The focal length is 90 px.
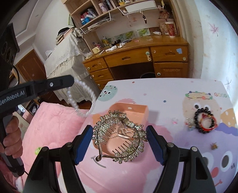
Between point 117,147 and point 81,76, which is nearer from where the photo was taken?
point 117,147

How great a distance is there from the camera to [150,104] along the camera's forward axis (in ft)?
1.06

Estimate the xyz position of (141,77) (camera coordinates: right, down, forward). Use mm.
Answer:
(301, -341, 1182)

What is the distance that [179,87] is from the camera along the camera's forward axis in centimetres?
31.3

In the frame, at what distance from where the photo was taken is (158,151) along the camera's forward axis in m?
0.07

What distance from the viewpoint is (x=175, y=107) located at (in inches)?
10.64

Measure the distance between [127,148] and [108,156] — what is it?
29 mm

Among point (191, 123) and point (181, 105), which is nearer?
point (191, 123)

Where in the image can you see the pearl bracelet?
[84, 88]

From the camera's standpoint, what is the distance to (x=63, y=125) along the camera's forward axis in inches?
25.62

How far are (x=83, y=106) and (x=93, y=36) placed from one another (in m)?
1.21

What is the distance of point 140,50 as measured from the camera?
0.68 meters

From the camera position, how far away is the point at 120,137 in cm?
28.1

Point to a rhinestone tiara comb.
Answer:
(119, 133)

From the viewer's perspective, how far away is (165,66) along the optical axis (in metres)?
0.70

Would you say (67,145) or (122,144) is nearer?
(67,145)

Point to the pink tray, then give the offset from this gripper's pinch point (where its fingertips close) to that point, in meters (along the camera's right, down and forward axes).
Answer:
(131,111), offset (0.042, -0.002, 0.202)

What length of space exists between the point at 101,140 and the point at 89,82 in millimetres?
1287

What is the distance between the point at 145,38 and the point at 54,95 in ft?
10.36

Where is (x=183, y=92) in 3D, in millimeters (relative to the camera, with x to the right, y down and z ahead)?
(253, -39, 291)
